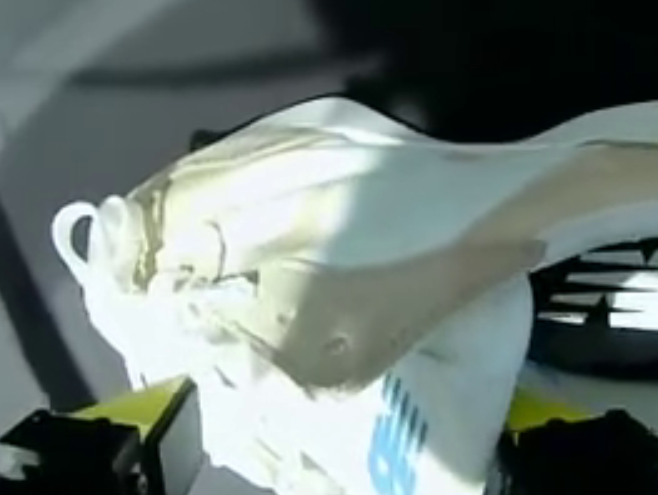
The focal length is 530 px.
What's the depth to point [556, 371]?

14.1 cm

What's the depth to point [36, 388]?

41.1 cm

What's the depth to point [599, 243]?

8.6 cm

What's the depth to point [213, 66]?

21.3 cm

What's the depth to point [23, 33]?

27.4 cm

